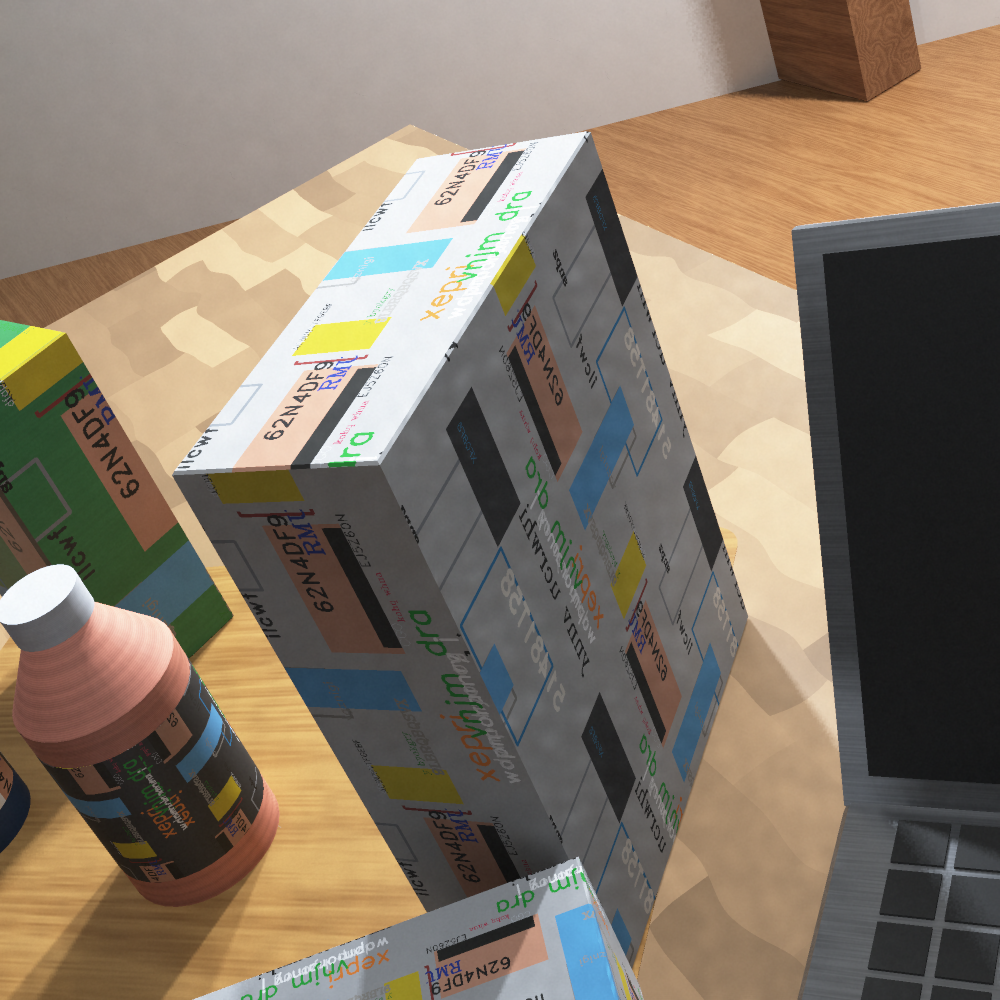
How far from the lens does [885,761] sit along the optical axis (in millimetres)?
471

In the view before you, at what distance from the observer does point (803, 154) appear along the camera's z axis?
2.456m

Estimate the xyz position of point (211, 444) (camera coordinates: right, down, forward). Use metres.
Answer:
(-0.075, -0.014, 0.386)

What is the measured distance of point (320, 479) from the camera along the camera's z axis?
0.363 metres

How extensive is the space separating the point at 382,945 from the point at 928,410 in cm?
22.3

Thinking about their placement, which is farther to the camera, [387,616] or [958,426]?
[958,426]

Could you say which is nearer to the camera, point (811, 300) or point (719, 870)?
point (811, 300)

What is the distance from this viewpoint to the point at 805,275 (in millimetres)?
449

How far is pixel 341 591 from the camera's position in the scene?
0.389 meters

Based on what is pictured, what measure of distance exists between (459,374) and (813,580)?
0.249 meters

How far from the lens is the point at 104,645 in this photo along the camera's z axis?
1.686 feet

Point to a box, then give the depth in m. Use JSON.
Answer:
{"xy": [485, 532], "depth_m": 0.396}

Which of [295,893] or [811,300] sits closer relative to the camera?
[811,300]

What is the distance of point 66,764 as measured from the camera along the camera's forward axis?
0.518m

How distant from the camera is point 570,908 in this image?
415 millimetres

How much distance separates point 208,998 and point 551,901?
0.346 feet

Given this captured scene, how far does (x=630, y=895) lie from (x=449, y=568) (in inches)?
6.03

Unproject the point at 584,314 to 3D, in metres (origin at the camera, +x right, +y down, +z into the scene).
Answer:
(0.026, -0.057, 0.456)
